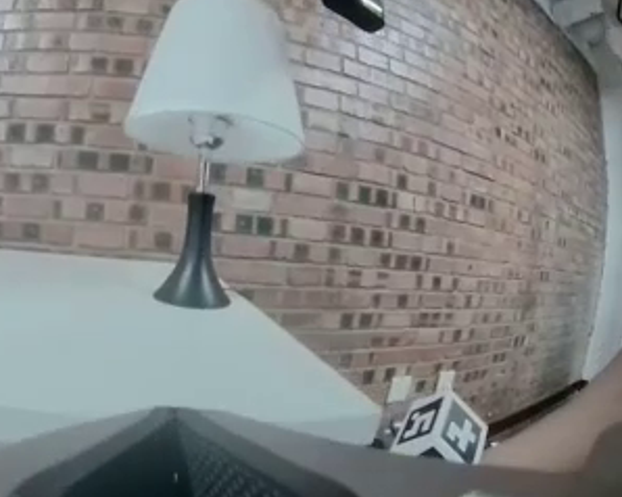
In the comparison between the surface at (203, 287) and the surface at (72, 239), the closer to the camera is the surface at (203, 287).
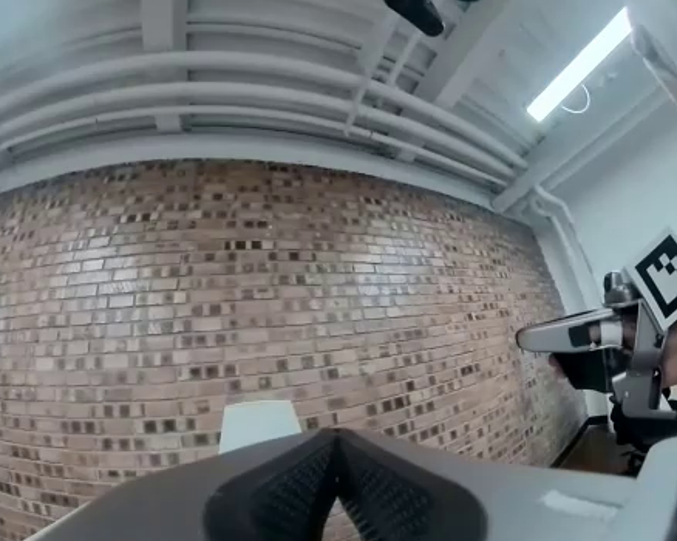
In the comparison between the surface at (501, 197) and the surface at (479, 445), the closer to the camera is the surface at (479, 445).
